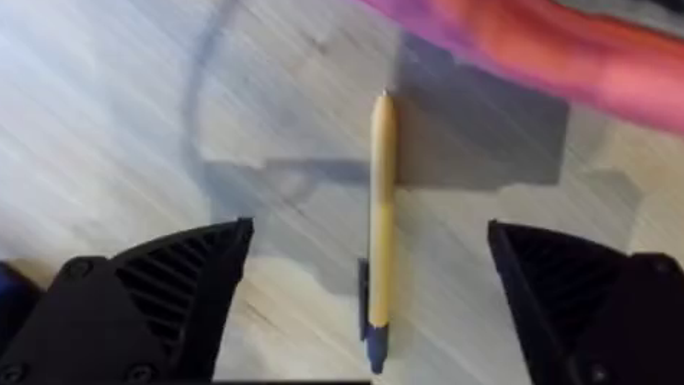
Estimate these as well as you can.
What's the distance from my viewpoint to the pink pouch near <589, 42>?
12.1 cm
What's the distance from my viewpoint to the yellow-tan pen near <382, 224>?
23.7 cm
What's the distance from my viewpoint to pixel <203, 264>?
17.7 cm
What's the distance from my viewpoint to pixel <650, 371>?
12.6 cm
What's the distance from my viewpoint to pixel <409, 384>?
28.5 cm
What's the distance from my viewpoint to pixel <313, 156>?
23.0 cm
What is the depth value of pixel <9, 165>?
25.4 cm
